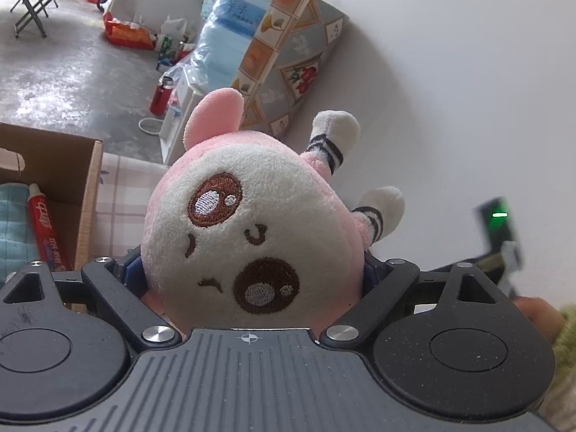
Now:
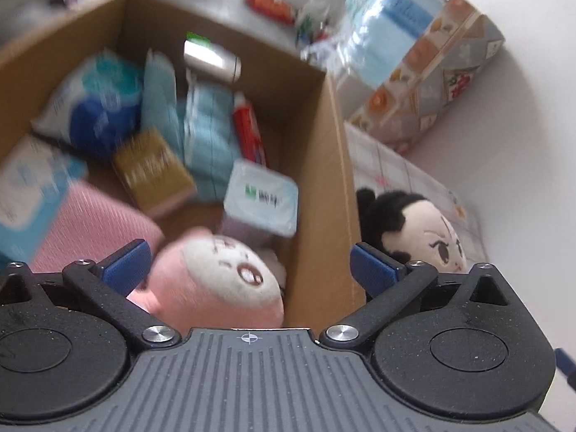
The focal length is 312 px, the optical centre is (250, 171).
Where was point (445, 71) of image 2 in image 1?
[282, 69]
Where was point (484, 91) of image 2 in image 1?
[335, 76]
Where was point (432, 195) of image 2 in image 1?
hidden
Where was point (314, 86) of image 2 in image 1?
[90, 157]
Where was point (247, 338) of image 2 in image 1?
on the gripper
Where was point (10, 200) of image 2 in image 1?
out of view
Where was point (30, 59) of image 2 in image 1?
out of view
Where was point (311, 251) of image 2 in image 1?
hidden
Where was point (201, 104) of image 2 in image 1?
out of view
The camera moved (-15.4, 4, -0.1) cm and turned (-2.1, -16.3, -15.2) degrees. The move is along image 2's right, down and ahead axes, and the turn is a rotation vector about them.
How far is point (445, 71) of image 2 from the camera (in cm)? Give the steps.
Same point in image 1: (282, 69)
Lens distortion: too large to triangulate
Depth by eye ~ 63.1 cm
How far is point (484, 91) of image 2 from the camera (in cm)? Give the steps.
Same point in image 1: (335, 76)
Lens distortion: too large to triangulate
Depth by eye ~ 64.2 cm
